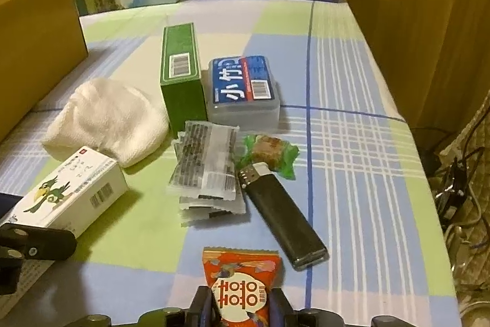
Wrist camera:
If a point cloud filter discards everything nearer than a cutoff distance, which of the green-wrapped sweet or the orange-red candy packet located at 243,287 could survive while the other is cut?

the green-wrapped sweet

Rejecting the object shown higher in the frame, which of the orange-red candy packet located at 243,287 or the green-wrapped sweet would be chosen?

the orange-red candy packet

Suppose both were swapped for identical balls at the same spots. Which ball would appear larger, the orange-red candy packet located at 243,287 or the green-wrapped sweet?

the orange-red candy packet

